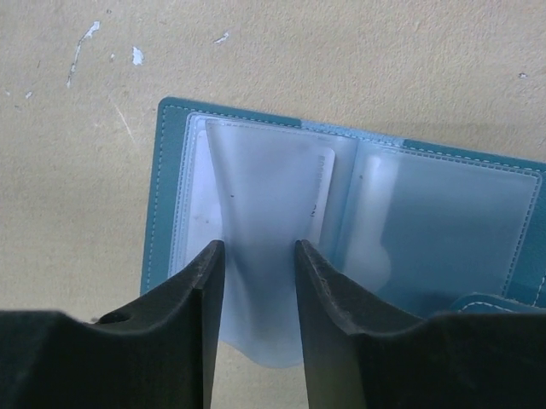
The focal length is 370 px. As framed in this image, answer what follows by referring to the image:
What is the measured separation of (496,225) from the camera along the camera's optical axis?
0.507 ft

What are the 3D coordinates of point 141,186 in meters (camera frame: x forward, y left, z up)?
(0.164, 0.059, 0.008)

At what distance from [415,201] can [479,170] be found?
28 millimetres

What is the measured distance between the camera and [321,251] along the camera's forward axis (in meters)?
0.160

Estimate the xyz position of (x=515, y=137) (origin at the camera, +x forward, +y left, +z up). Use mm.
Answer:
(148, -96, 27)

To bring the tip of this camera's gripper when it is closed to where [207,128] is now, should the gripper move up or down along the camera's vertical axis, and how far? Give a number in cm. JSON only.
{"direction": "up", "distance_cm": 4.9}

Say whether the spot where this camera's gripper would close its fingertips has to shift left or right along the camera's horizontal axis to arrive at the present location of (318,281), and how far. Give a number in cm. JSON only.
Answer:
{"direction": "right", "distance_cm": 1.8}

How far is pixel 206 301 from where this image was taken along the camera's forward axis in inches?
3.33

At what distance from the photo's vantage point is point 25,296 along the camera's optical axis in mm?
181

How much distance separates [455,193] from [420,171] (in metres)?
0.017

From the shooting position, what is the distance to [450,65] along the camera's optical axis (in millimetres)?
145

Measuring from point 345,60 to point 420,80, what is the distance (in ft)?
0.099

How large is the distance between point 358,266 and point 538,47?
0.108 meters

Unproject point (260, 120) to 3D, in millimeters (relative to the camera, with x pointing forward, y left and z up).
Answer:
(154, 5, 35)

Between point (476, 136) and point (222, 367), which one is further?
point (222, 367)

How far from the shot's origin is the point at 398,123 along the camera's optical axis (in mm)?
151

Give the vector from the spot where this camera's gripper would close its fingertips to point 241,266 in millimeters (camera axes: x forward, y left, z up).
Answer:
(13, 8, -10)

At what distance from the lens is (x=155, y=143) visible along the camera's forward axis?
0.159 metres

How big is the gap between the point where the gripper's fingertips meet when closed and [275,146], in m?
0.042

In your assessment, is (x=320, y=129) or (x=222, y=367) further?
(x=222, y=367)

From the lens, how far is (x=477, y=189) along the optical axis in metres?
0.152

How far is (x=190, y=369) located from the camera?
6.8 centimetres

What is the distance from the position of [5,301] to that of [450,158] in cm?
22.1

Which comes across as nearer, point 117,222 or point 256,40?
point 256,40

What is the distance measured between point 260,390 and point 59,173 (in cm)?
14.1
